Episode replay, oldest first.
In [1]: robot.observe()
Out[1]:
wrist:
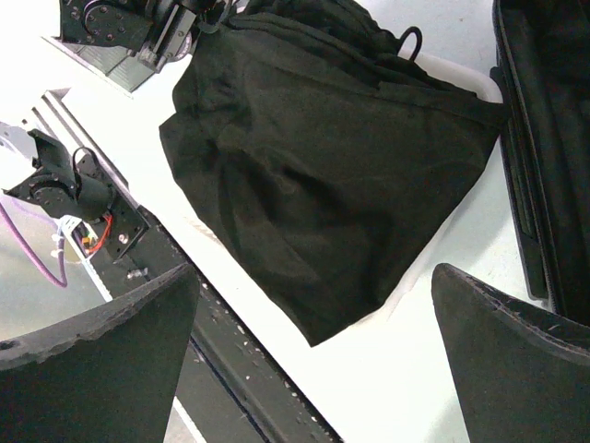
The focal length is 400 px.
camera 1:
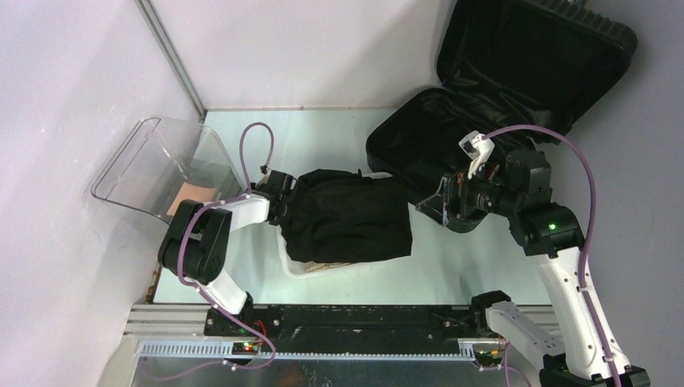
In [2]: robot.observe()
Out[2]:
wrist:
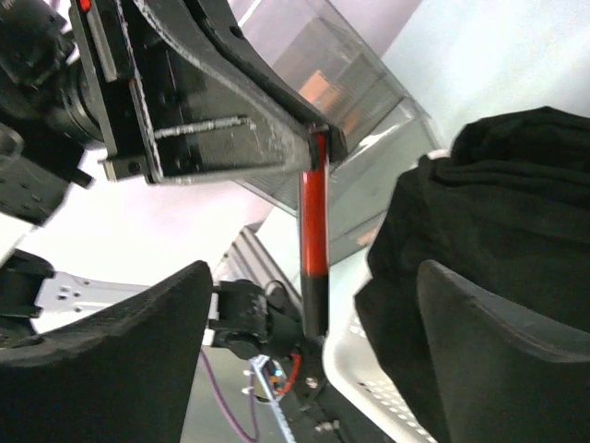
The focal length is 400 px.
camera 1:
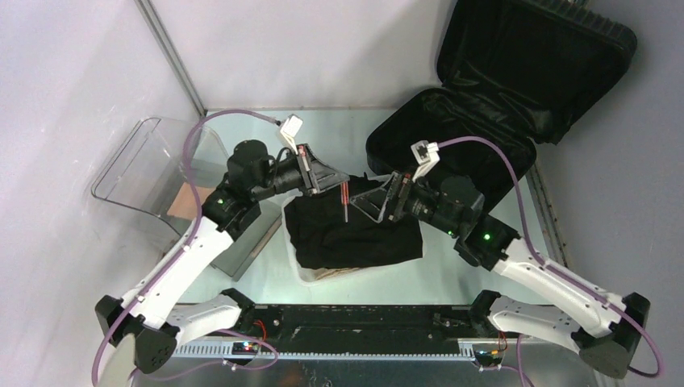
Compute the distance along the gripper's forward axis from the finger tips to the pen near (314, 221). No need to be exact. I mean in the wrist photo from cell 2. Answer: approx. 3 cm
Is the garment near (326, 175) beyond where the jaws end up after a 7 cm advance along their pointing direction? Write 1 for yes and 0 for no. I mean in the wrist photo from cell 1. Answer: 1
